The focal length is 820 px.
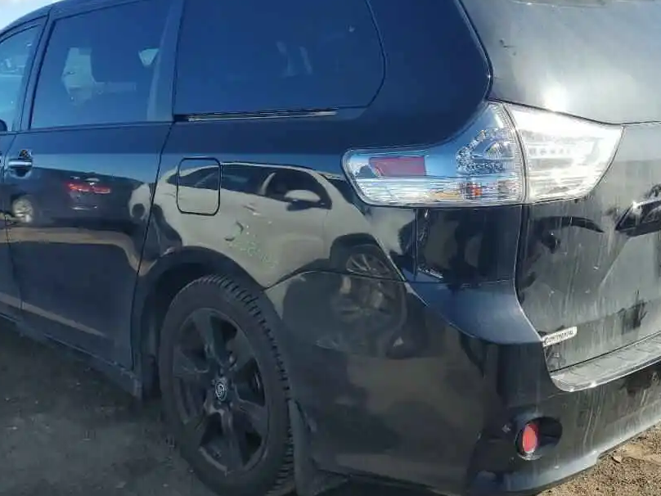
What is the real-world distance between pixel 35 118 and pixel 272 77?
1707 millimetres

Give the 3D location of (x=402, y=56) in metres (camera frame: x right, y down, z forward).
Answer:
(0.21, -0.56, 2.37)

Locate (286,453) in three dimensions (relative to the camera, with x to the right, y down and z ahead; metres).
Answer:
(-0.15, 0.69, 2.76)

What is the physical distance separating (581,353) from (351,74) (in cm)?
108

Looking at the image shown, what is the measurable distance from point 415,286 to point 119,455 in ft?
6.12

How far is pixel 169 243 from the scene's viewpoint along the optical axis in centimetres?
304

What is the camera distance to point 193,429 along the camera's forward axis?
10.4 ft

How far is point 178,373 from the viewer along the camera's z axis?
10.4 ft

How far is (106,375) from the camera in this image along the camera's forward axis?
3622 millimetres

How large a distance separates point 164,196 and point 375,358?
1144 mm

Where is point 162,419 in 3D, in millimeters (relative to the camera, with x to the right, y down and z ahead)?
(-779, 794, 3823)

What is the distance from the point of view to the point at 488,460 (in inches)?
88.8

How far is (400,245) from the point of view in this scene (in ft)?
7.42

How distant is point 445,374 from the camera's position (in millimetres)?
2237

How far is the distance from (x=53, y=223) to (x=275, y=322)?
1572 millimetres

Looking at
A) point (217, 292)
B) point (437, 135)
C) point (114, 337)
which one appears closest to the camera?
point (437, 135)

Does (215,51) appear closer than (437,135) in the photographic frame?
No

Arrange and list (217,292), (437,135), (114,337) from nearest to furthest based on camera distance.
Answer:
(437,135)
(217,292)
(114,337)

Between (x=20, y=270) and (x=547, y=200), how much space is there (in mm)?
2836

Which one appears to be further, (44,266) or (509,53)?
(44,266)

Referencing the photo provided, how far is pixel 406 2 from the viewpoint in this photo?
2401mm

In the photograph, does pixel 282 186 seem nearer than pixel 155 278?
Yes

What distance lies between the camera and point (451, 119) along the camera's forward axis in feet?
7.32
